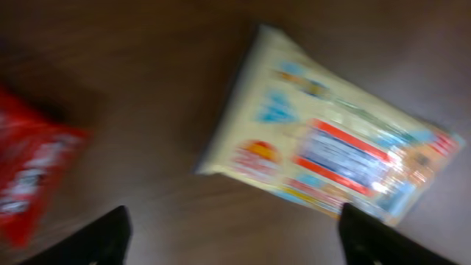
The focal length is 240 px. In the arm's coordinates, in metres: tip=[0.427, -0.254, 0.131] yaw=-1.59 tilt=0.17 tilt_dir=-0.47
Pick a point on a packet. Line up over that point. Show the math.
Packet: at (316, 143)
Going straight down, the gripper lands at: (225, 135)
Error right in the picture ≈ 0.078 m
Error up in the picture ≈ -0.007 m
Picture right, in the arm's axes = (cos(yaw), sin(yaw)) = (cos(-1.59), sin(-1.59)) = (-0.019, -1.000)
Picture up, in the arm's axes = (-sin(yaw), cos(yaw)) = (1.000, -0.019)
Move = error right * picture right + error up * picture up = 0.078 * (-0.019, -1.000) + (-0.007) * (1.000, -0.019) = (-0.008, -0.078) m
Target = tip + move = (0.427, -0.254) + (-0.008, -0.078) = (0.419, -0.332) m
Distance to move = sqrt((-0.008)^2 + (-0.078)^2) = 0.078 m
Lined up before the move (within 0.02 m)? 0.078 >= 0.02, so no
